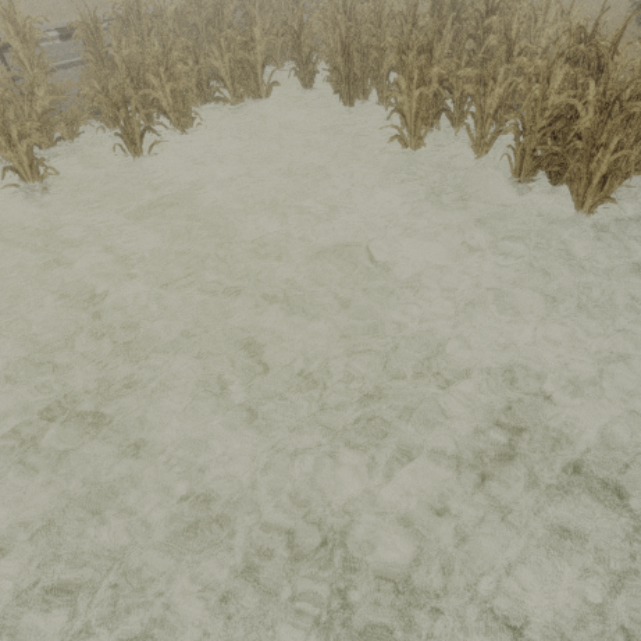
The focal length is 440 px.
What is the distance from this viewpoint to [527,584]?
306 centimetres

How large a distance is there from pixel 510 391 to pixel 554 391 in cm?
36

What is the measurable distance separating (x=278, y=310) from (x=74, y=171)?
18.9 feet

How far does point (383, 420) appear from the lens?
4010 millimetres

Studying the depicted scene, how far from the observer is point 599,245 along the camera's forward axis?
529 centimetres

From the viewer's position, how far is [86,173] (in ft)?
26.6

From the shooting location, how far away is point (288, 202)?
6.83m

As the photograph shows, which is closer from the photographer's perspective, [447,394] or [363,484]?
[363,484]

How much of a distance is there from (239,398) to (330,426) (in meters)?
0.91

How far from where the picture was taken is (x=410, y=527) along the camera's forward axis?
3378 millimetres

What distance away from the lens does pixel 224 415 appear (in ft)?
13.6

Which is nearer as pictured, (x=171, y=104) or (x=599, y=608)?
(x=599, y=608)

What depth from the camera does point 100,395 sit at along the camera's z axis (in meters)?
4.33

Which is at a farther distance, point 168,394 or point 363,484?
point 168,394

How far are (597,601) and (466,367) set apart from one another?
1.91 m

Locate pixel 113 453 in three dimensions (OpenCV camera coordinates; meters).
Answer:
(-1.78, 1.13, 3.88)

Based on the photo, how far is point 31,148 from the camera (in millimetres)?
6369

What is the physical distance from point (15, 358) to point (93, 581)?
2673 mm

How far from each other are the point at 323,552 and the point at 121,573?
4.62 feet

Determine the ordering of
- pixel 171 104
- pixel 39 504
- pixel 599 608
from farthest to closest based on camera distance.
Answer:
pixel 171 104, pixel 39 504, pixel 599 608

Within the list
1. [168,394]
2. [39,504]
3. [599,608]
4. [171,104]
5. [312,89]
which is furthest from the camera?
[312,89]

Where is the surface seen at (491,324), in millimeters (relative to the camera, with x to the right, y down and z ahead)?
(1760, 27, 4628)

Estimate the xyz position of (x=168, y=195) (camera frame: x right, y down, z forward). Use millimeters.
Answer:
(-2567, -2134, 7349)
